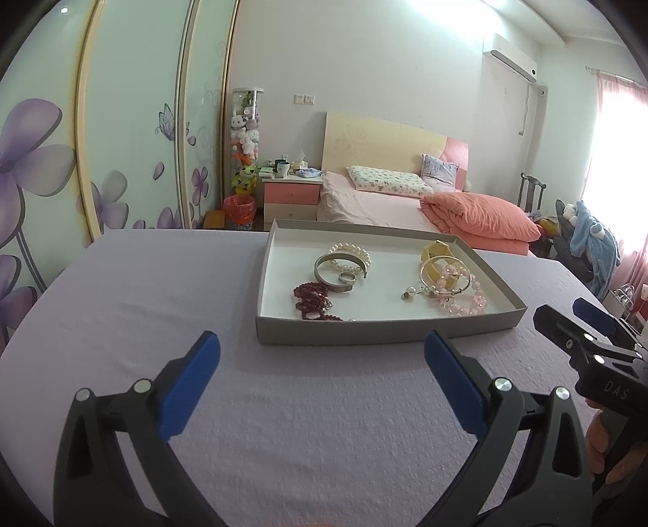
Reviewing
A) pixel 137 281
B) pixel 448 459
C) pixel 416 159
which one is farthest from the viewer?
pixel 416 159

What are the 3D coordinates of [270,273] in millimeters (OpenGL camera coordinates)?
(-65, -11, -302)

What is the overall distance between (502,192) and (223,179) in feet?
10.338

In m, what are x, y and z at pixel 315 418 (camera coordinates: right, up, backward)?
(-0.005, -0.114, -0.159)

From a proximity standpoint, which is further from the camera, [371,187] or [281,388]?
[371,187]

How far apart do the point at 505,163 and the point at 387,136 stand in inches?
64.53

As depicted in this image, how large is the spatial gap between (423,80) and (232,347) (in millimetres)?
2575

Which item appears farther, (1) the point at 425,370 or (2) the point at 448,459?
(1) the point at 425,370

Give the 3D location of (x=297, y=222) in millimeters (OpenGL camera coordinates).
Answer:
(-39, 64, -372)

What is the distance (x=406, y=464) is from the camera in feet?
0.420

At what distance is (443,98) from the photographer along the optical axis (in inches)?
71.74

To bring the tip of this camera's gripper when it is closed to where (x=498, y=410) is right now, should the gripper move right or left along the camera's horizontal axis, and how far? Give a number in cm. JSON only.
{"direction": "right", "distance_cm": 5.2}

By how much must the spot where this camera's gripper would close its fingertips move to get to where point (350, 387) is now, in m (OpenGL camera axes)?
(0.022, -0.066, -0.055)

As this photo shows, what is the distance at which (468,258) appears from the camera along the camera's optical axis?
0.375m

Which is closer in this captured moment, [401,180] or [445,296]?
[445,296]

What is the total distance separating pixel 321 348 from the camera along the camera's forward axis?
21.8 centimetres

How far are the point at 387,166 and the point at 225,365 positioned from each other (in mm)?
2243

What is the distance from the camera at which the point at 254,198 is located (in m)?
1.901

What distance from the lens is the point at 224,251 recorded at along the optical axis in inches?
13.34

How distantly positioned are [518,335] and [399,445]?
232 mm

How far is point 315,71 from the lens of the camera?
1.650m

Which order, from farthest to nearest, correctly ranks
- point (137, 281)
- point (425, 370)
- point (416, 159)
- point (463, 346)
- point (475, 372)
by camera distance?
point (416, 159) → point (137, 281) → point (463, 346) → point (425, 370) → point (475, 372)

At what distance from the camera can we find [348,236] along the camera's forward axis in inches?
15.21

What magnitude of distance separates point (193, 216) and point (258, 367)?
5.115 feet

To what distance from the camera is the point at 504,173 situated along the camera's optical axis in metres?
2.275

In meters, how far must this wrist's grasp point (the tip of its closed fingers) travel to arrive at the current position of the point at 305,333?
0.081

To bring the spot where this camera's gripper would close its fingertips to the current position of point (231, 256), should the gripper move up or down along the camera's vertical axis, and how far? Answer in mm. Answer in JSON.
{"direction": "up", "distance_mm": 47}
